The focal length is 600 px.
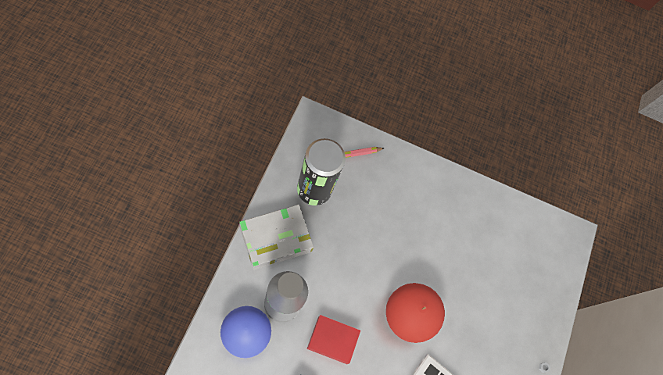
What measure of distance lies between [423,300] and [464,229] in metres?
0.17

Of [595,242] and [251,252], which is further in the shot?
[595,242]

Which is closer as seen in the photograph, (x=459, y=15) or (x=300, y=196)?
(x=300, y=196)

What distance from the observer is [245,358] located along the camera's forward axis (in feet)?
2.65

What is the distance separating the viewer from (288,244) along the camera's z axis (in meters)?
0.84

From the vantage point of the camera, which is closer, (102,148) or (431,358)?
(431,358)

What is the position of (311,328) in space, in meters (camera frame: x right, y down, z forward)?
(-0.028, 0.197, 0.833)

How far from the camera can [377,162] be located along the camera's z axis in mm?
931

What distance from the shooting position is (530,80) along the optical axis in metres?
1.86

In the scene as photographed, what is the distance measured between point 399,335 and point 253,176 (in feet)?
2.99

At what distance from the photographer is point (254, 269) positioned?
84.8cm

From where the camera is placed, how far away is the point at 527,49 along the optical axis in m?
1.90

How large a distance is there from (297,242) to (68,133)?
1.02 metres

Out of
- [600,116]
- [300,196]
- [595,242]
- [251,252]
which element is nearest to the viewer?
[251,252]

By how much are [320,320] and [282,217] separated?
0.15m

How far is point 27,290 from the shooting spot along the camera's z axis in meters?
1.45

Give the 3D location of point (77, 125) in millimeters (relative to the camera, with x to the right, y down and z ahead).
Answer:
(-683, -167, 1609)

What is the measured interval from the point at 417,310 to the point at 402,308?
0.068 feet

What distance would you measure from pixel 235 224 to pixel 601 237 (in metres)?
1.04

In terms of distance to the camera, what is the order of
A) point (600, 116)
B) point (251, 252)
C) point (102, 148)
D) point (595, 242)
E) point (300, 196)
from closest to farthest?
point (251, 252), point (300, 196), point (102, 148), point (595, 242), point (600, 116)

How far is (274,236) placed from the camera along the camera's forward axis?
0.84 metres

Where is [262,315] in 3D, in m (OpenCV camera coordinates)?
(-0.090, 0.166, 0.778)

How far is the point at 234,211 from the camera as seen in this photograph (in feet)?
5.22
